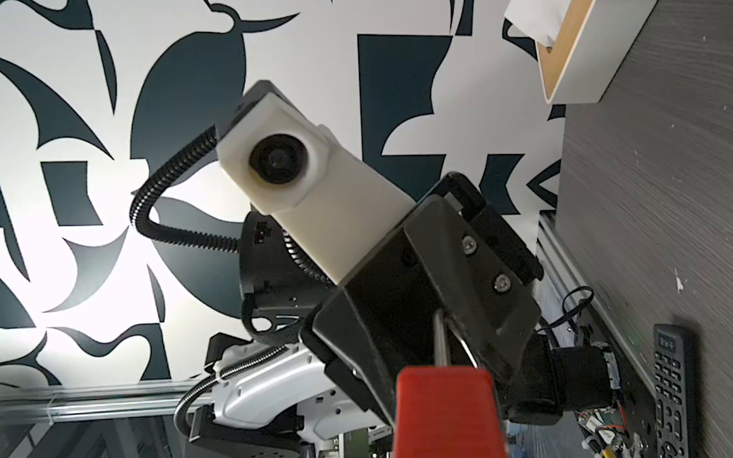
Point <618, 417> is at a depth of 49.6 cm.
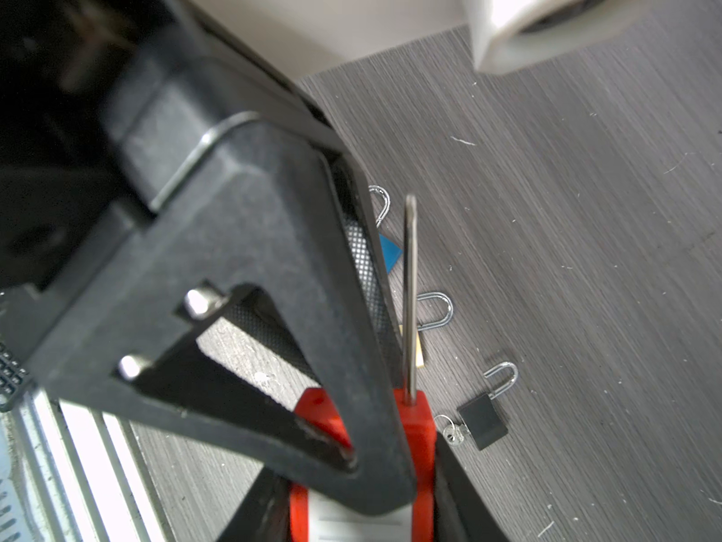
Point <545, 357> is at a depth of 25.7 cm.
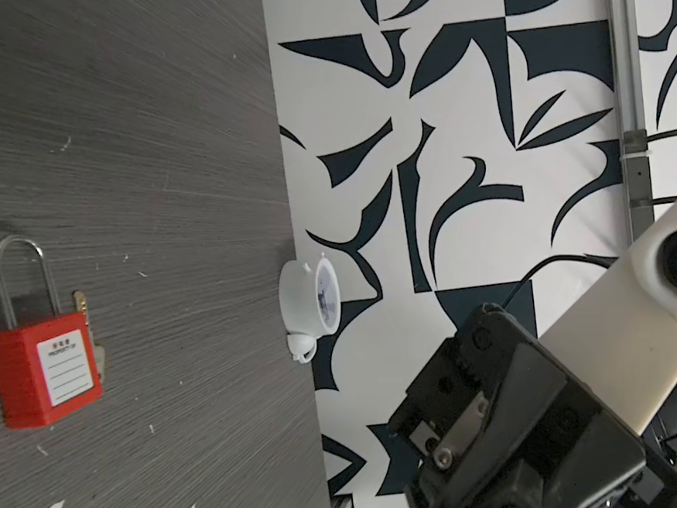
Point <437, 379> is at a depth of 19.1 cm.
